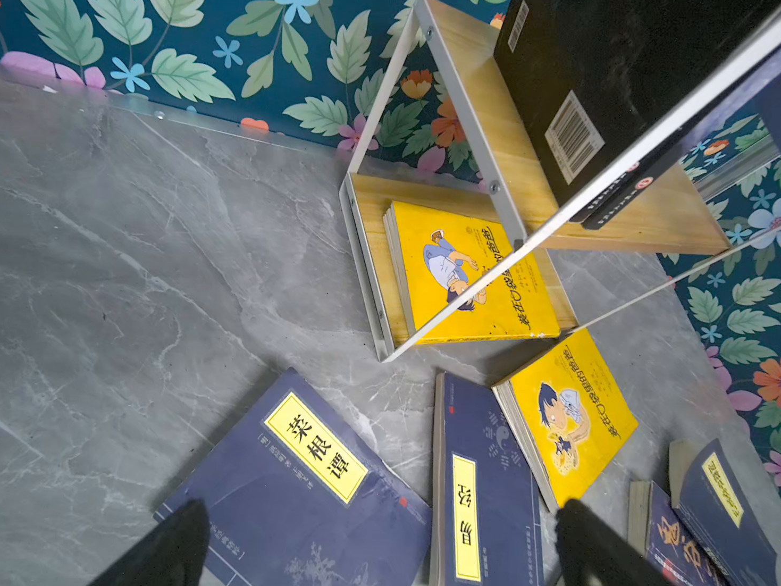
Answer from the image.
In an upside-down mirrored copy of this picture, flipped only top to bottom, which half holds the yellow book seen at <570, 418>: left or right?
right
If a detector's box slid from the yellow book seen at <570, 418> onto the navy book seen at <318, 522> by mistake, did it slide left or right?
left
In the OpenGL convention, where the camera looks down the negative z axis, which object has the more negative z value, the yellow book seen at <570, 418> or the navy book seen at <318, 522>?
the yellow book
